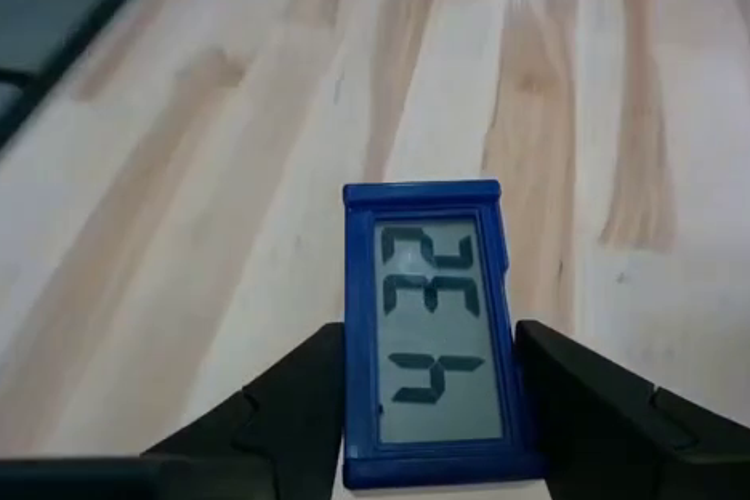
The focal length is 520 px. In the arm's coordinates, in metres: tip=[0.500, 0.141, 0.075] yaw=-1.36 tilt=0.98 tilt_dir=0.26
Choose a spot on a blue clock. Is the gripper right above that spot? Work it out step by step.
Blue clock: at (436, 407)
Going straight down, the gripper lands at: (444, 354)
Error right in the image ~ -0.002 m
Error up in the image ~ -0.016 m
Image right, in the arm's axes = (cos(yaw), sin(yaw)) = (cos(-1.36), sin(-1.36)) = (0.209, -0.978)
Image up, in the arm's axes = (-sin(yaw), cos(yaw)) = (0.978, 0.209)
Move = error right * image right + error up * image up = -0.002 * (0.209, -0.978) + (-0.016) * (0.978, 0.209) = (-0.016, -0.001) m
Goal = tip + move = (0.500, 0.141) + (-0.016, -0.001) = (0.484, 0.140) m
Distance to move = sqrt((-0.016)**2 + (-0.001)**2) = 0.016 m
Lined up (within 0.02 m)? 0.016 < 0.02, so yes
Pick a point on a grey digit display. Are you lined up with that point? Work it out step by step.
Grey digit display: at (436, 359)
Going straight down, the gripper lands at: (444, 354)
Error right in the image ~ -0.002 m
Error up in the image ~ -0.007 m
Image right, in the arm's axes = (cos(yaw), sin(yaw)) = (cos(-1.36), sin(-1.36)) = (0.209, -0.978)
Image up, in the arm's axes = (-sin(yaw), cos(yaw)) = (0.978, 0.209)
Move = error right * image right + error up * image up = -0.002 * (0.209, -0.978) + (-0.007) * (0.978, 0.209) = (-0.007, 0.000) m
Goal = tip + move = (0.500, 0.141) + (-0.007, 0.000) = (0.493, 0.141) m
Distance to move = sqrt((-0.007)**2 + 0.000**2) = 0.007 m
Lined up (within 0.02 m)? 0.007 < 0.02, so yes
